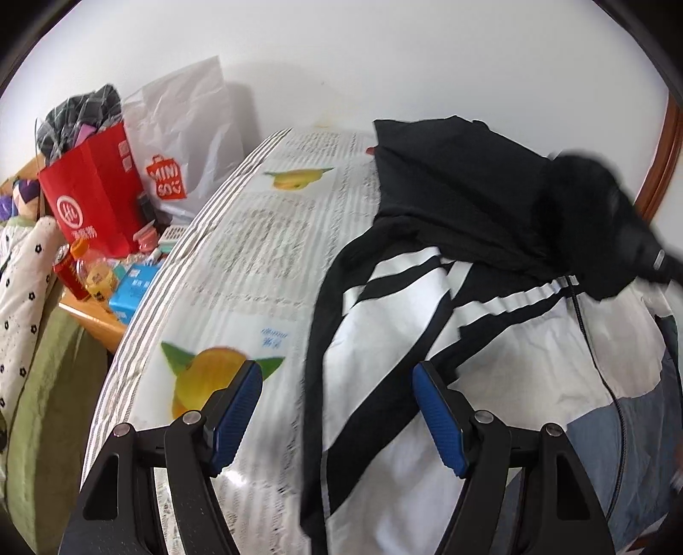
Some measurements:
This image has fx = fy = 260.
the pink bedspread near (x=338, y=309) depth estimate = Can't see any pink bedspread.
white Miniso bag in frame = 1.
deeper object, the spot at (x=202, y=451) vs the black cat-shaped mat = Black cat-shaped mat not visible.
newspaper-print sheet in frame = 1.
